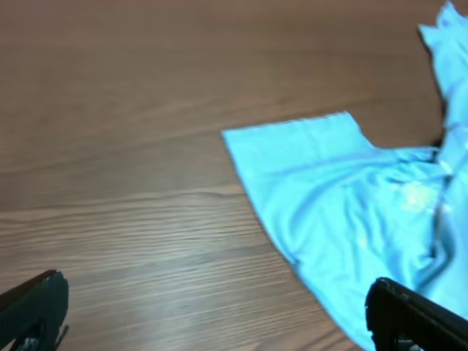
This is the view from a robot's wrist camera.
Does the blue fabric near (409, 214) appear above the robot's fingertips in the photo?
yes

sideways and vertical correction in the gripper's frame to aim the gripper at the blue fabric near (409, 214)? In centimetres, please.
right 24.7, down 15.2

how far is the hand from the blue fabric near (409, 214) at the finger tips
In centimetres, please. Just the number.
39.9

